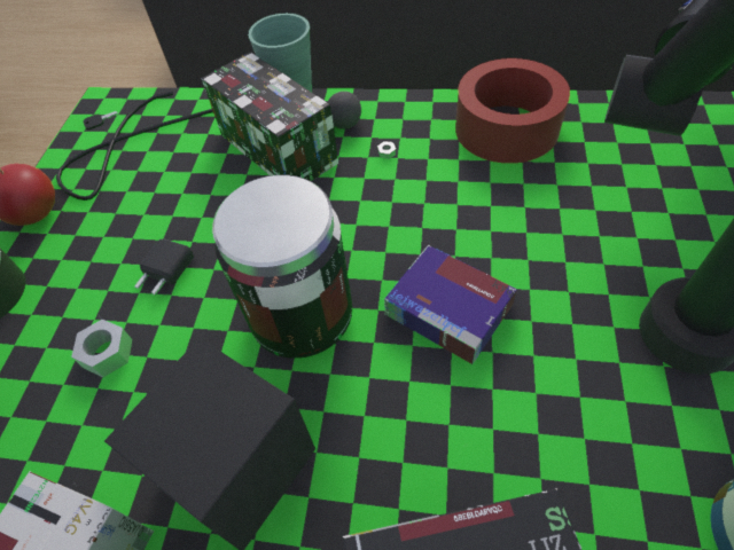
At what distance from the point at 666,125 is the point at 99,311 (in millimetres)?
498

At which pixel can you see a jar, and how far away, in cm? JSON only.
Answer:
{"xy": [284, 264], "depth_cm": 34.5}

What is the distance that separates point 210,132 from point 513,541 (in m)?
0.540

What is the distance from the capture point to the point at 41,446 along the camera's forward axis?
1.357ft

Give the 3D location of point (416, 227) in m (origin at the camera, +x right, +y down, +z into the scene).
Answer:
(0.047, -0.045, 0.519)

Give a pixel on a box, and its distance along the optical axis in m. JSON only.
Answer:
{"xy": [450, 303], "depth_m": 0.437}

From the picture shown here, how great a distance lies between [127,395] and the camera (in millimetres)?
434

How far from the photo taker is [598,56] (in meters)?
0.822

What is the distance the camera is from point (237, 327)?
0.466 meters

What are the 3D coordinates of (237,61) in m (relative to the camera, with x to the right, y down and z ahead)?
(-0.136, -0.224, 0.569)

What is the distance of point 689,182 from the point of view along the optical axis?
529 mm

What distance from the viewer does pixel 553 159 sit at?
55.9cm

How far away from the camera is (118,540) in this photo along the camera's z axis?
33.4cm

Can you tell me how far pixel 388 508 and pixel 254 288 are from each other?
175 mm

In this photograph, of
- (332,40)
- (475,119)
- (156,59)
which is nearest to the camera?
(475,119)

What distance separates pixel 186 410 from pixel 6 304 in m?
0.277

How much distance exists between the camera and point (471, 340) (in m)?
0.417

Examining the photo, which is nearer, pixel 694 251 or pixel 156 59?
pixel 694 251

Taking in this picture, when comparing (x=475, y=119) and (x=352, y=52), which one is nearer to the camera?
(x=475, y=119)
